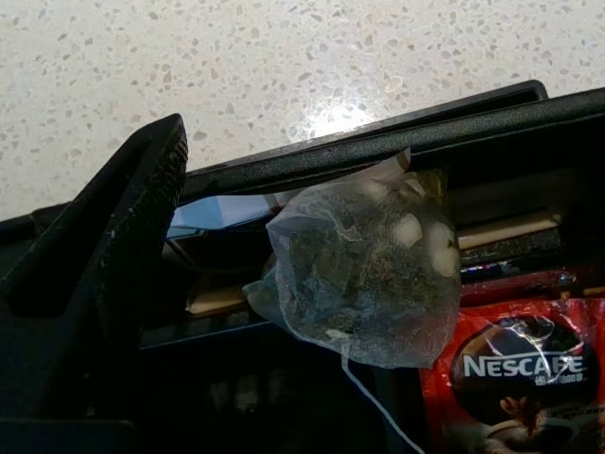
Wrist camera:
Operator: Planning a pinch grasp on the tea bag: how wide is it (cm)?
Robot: 4.7 cm
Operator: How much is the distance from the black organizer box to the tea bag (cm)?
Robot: 7.0 cm
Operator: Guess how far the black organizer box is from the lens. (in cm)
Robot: 14.6 cm
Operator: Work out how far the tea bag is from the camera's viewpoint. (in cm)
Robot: 13.2 cm
